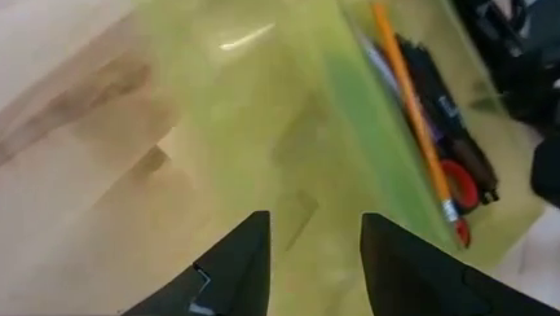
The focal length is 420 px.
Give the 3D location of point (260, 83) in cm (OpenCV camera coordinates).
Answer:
(-1.2, -4.4, 24.8)

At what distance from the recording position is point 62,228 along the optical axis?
0.166 meters

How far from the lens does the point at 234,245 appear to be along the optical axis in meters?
0.084

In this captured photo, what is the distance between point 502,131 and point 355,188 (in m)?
0.170

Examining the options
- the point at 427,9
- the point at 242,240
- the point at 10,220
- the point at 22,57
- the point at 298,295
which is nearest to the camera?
the point at 242,240

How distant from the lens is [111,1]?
0.211m

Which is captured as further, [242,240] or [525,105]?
[525,105]

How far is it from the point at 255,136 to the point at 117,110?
0.243 feet

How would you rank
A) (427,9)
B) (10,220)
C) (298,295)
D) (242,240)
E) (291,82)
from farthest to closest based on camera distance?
(427,9) → (291,82) → (298,295) → (10,220) → (242,240)

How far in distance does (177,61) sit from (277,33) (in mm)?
78

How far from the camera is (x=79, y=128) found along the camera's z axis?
0.181 metres

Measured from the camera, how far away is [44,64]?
0.182 meters

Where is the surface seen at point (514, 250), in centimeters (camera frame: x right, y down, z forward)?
(19.1, 7.5, 34.0)

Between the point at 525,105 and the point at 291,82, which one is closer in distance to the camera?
the point at 291,82

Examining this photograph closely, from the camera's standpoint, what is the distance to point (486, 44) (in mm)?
415

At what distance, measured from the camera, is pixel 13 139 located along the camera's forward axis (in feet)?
0.544

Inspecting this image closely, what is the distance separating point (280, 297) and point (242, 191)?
0.184ft

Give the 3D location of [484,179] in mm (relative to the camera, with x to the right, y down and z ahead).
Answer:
(155, 16, 317)

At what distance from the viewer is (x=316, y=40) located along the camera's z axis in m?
0.277

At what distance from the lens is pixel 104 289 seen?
16.7cm

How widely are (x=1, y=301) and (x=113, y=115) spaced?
0.086 m

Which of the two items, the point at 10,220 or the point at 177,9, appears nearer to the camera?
the point at 10,220

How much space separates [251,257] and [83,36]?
0.165m
